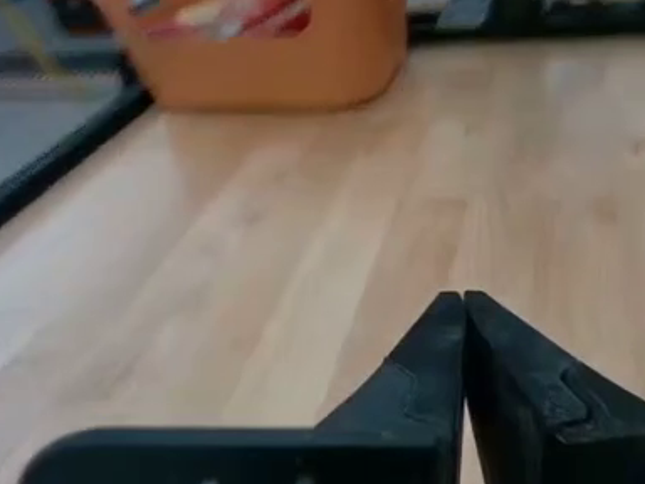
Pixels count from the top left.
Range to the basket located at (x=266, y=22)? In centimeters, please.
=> approx. 48.9 cm
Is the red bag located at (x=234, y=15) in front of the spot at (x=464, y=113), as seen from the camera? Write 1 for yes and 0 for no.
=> 0
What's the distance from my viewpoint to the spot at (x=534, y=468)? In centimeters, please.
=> approx. 6.0 cm
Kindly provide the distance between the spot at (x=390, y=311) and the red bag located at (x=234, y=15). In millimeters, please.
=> approx. 366 mm
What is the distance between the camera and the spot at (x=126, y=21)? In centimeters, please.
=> approx. 53.1 cm
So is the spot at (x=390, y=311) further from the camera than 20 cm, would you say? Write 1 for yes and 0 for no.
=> 1
